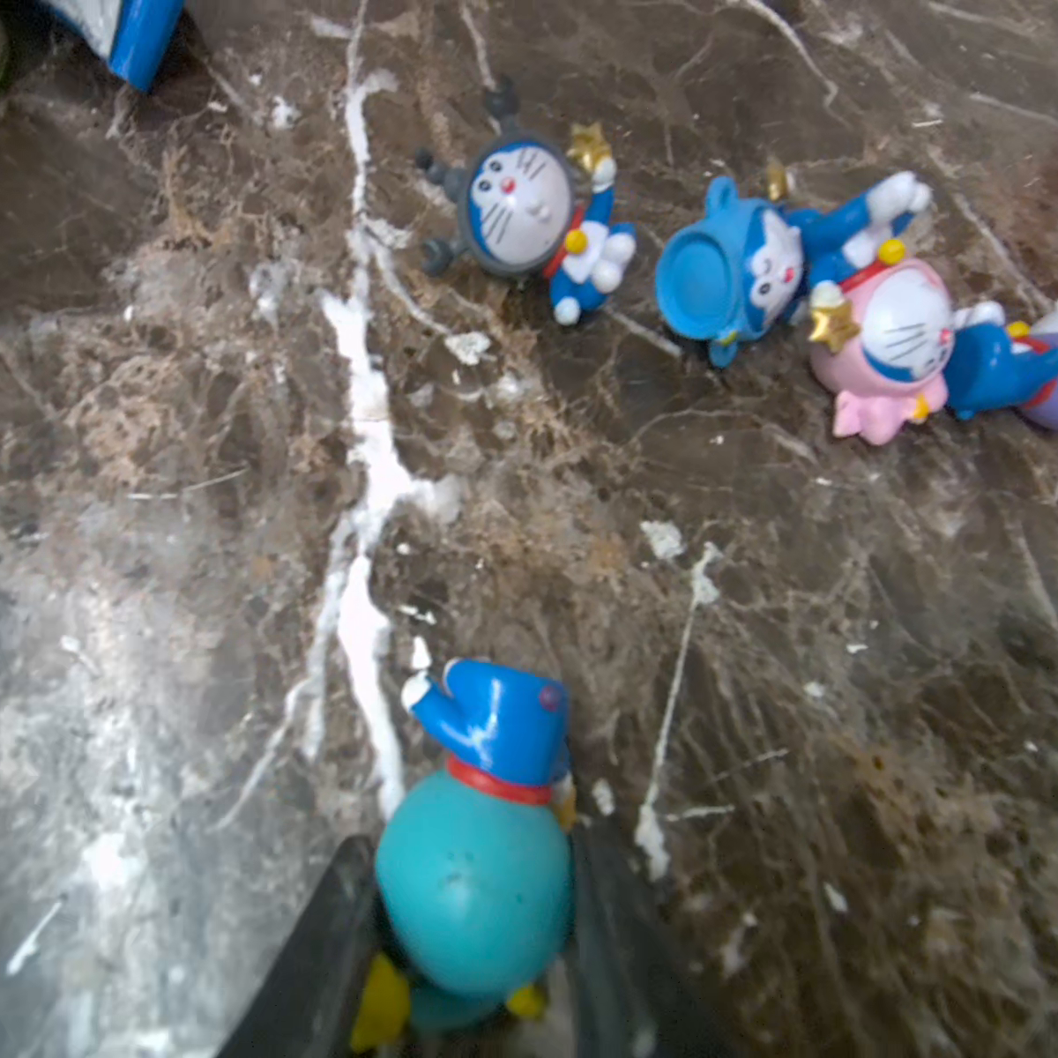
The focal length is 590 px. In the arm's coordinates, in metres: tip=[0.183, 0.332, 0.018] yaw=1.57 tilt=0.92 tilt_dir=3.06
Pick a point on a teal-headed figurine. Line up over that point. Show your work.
Teal-headed figurine: at (476, 879)
Where the gripper would land: (479, 861)
Gap right in the picture ~ -0.003 m
Gap up in the picture ~ -0.001 m
Picture right, in the arm's axes = (cos(yaw), sin(yaw)) = (cos(1.57), sin(1.57)) = (0.001, 1.000)
Picture up, in the arm's axes = (-sin(yaw), cos(yaw)) = (-1.000, 0.001)
Move = gap right * picture right + gap up * picture up = -0.003 * (0.001, 1.000) + (-0.001) * (-1.000, 0.001) = (0.001, -0.003) m
Goal = tip + move = (0.183, 0.332) + (0.001, -0.003) = (0.184, 0.329) m
Distance to move = sqrt(0.001**2 + (-0.003)**2) = 0.003 m
Lined up already (within 0.02 m)? 0.003 < 0.02, so yes
